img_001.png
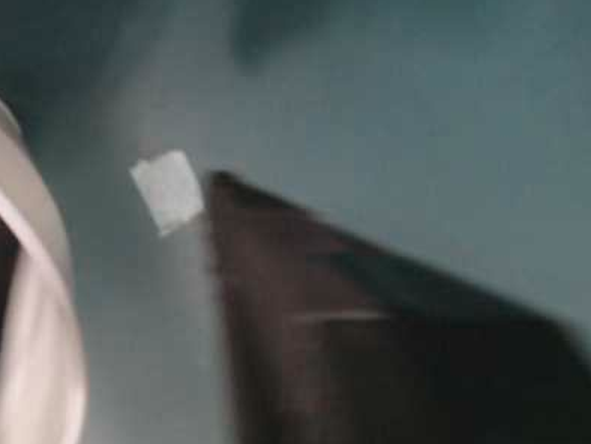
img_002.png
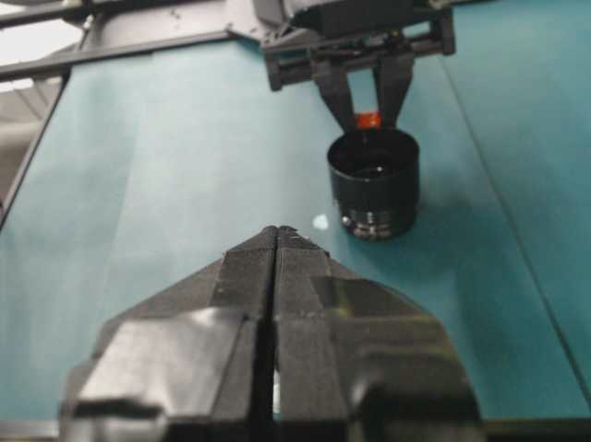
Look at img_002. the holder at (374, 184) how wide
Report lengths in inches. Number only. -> 2.6
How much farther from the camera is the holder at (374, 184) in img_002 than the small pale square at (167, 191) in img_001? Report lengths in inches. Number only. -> 8.7
